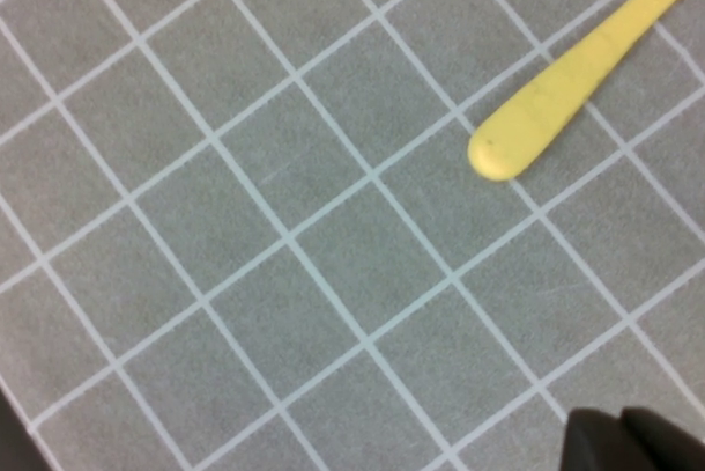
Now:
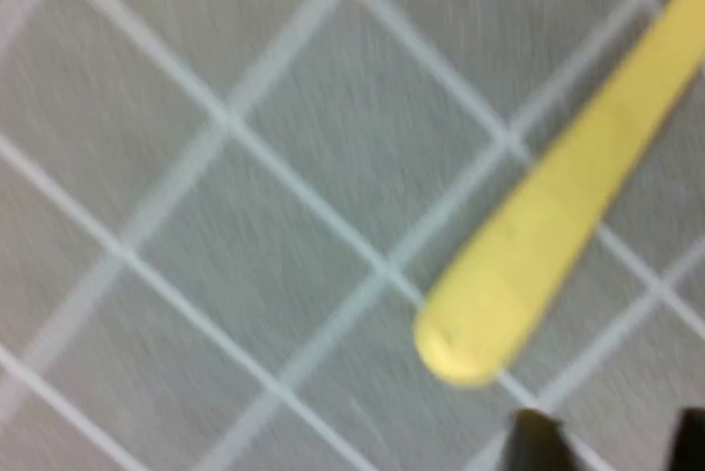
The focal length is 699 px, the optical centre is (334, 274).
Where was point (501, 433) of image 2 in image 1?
[513, 227]
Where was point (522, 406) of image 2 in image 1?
[530, 211]
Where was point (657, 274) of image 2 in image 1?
[624, 140]
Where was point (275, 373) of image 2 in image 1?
[373, 166]
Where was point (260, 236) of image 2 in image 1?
[383, 80]
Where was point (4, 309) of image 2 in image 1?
[218, 98]
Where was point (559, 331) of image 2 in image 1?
[559, 166]
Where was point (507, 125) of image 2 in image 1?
[541, 41]
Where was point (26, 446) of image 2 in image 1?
[203, 185]
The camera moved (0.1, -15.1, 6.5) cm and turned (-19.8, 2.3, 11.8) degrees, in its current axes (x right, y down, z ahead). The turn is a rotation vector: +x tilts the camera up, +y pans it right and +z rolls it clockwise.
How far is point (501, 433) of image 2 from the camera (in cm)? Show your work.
Match in image 1: (513, 227)
Lens distortion: small
Corrected for the turn = (513, 227) rotated by (19.8, -2.3, -11.8) degrees = (458, -66)
Disparity in y = -66 - 433 = -499 px
Pixels from centre = -66 - 274 = -340 px
Depth = (focal length × move down - pixels from centre × move ahead) / disparity = (699 × (-15.1) - (-340) × 6.5) / (-499) = (-10554.9 - (-2210)) / (-499) = -8344.9 / (-499) = 16.7 cm
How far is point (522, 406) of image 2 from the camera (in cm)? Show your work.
Match in image 1: (530, 211)
Lens distortion: small
Corrected for the turn = (530, 211) rotated by (19.8, -2.3, -11.8) degrees = (474, -89)
Disparity in y = -89 - 406 = -495 px
Pixels from centre = -89 - 274 = -363 px
Depth = (focal length × move down - pixels from centre × move ahead) / disparity = (699 × (-15.1) - (-363) × 6.5) / (-495) = (-10554.9 - (-2359.5)) / (-495) = -8195.4 / (-495) = 16.6 cm
